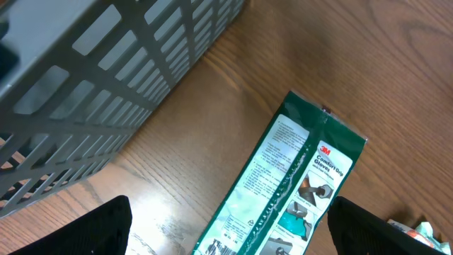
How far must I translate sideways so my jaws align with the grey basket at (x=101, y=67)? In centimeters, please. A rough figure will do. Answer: left: 7 cm
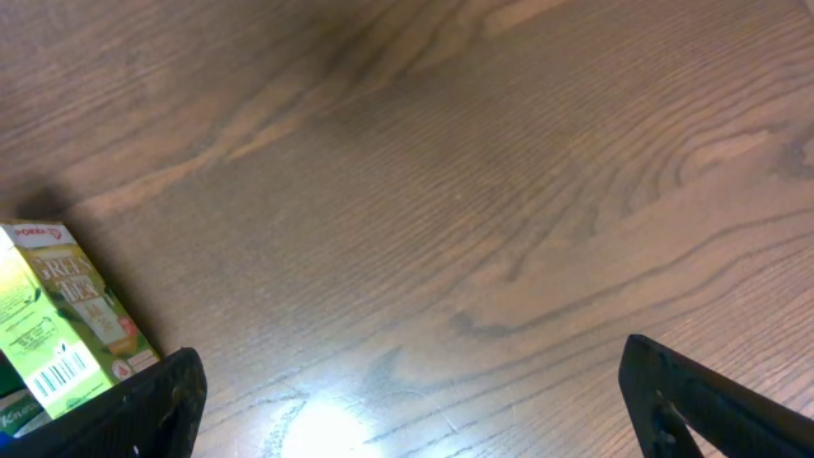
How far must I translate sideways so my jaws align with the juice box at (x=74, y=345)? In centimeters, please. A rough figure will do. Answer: left: 19 cm
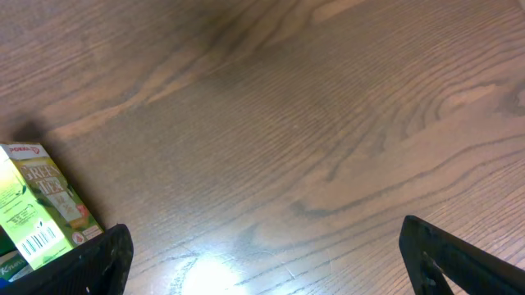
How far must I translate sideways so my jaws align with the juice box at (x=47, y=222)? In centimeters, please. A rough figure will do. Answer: left: 19 cm
